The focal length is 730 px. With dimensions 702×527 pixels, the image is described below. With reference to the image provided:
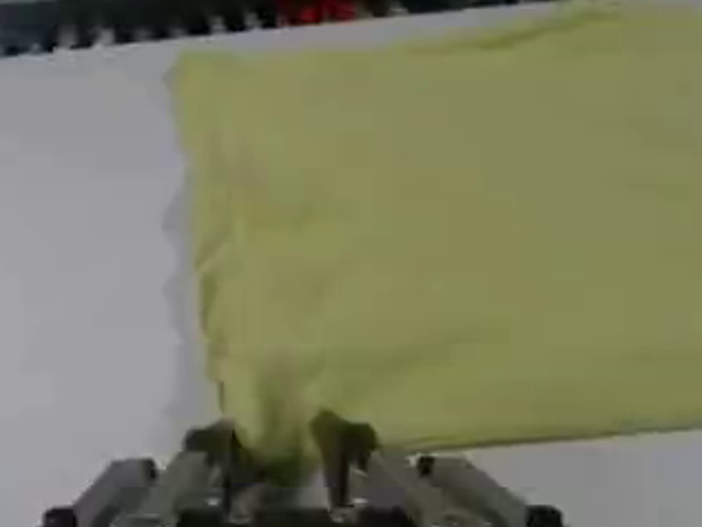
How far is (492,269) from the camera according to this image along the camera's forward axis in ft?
1.031

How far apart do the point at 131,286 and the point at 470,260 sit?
0.142 metres

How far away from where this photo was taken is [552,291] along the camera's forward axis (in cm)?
30.2

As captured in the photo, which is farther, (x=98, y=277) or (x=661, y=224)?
(x=661, y=224)

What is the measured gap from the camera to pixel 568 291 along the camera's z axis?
11.90 inches

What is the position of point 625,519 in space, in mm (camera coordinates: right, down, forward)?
(74, 70, 212)

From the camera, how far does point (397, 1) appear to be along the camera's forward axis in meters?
1.420

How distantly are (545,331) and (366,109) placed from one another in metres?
0.212

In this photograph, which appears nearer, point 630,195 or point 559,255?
point 559,255

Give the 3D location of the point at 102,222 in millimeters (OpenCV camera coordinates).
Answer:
(-117, -19, 333)

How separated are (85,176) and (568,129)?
0.263 metres

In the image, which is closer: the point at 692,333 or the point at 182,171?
the point at 692,333

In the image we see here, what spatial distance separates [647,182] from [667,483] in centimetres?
19.0

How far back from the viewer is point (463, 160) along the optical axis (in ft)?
1.292

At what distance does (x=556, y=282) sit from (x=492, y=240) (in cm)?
3.7

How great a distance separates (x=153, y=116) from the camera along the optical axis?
43.2 centimetres

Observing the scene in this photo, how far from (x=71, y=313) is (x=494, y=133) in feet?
0.834

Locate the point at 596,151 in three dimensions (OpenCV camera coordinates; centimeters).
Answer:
(12.5, -5.8, 40.3)

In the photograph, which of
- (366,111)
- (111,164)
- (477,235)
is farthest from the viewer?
(366,111)

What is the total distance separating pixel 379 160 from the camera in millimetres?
393

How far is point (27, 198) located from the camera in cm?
34.9

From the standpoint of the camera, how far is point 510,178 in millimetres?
378

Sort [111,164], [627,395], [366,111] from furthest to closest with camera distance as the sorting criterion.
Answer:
[366,111] → [111,164] → [627,395]
